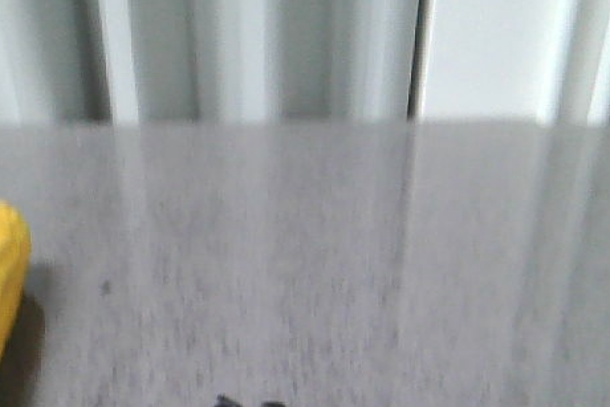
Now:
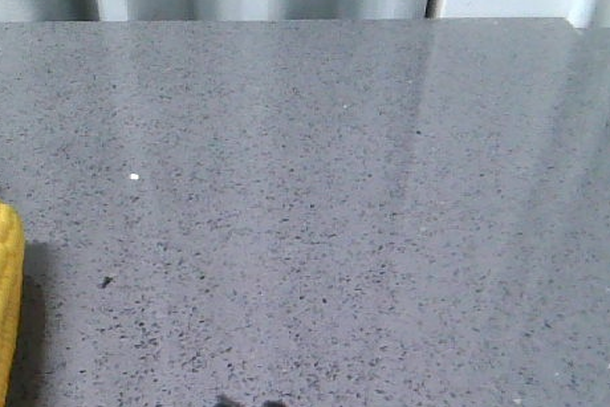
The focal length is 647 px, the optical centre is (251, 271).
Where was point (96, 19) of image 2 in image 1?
[109, 122]
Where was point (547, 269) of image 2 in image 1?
[533, 278]
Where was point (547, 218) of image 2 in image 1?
[529, 244]
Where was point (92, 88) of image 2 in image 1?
[102, 164]
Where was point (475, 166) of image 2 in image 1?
[458, 211]
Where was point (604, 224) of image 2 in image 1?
[585, 249]
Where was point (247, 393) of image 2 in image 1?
[241, 364]
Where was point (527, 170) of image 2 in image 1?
[507, 214]
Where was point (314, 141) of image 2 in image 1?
[307, 196]
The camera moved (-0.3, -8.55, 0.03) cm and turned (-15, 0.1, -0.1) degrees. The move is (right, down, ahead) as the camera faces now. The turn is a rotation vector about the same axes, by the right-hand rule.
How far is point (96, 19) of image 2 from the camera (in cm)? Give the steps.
In image 1: (109, 122)
Lens distortion: small
Corrected for the turn = (109, 122) rotated by (15, -0.1, 0.1) degrees = (93, -73)
Shift in y = -73 - 19 = -92 px
Pixels from centre = -73 - 271 = -344 px
Depth = (focal length * move down - pixels from centre * move ahead) / shift = (647 * (-8.55) - (-344) * 0.03) / (-92) = (-5531.85 - (-10.32)) / (-92) = -5521.53 / (-92) = 60.0 cm
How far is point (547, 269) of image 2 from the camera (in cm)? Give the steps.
In image 1: (533, 278)
Lens distortion: small
Corrected for the turn = (533, 278) rotated by (15, -0.1, 0.1) degrees = (541, 106)
Shift in y = 106 - 269 = -163 px
Pixels from centre = 106 - 271 = -165 px
Depth = (focal length * move down - pixels from centre * move ahead) / shift = (647 * (-8.55) - (-165) * 0.03) / (-163) = (-5531.85 - (-4.95)) / (-163) = -5526.9 / (-163) = 33.9 cm
